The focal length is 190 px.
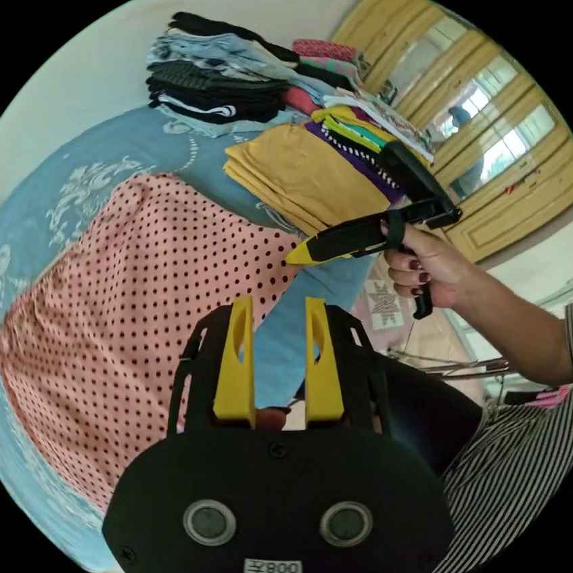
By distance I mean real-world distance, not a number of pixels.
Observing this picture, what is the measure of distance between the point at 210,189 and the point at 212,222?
122mm

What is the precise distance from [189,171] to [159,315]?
15.64 inches

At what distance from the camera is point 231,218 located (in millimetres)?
397

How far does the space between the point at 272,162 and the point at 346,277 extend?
389 millimetres

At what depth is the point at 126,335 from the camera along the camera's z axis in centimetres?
25.4

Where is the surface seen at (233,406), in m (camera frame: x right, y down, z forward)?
(-0.019, 0.043, 0.059)

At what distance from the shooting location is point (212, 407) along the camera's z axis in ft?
0.193

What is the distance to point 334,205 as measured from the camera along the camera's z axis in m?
0.509

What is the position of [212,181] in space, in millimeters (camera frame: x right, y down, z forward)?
(-192, -283, 444)

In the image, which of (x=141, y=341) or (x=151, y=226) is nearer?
(x=141, y=341)

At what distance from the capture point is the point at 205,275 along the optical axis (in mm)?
348

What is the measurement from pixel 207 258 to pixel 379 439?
1.256ft

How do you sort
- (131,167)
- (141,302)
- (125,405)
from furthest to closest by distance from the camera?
(131,167), (141,302), (125,405)

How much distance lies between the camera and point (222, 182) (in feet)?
1.484

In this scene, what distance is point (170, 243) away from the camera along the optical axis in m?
0.349

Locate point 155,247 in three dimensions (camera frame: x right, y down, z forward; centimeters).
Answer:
(-26.8, -8.8, 33.6)

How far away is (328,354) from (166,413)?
1.044 feet

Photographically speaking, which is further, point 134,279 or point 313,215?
point 313,215

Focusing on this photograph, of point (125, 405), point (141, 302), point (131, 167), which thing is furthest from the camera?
point (131, 167)

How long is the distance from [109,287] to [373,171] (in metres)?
0.878

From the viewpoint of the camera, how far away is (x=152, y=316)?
29.1 cm

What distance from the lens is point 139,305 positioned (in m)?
0.288
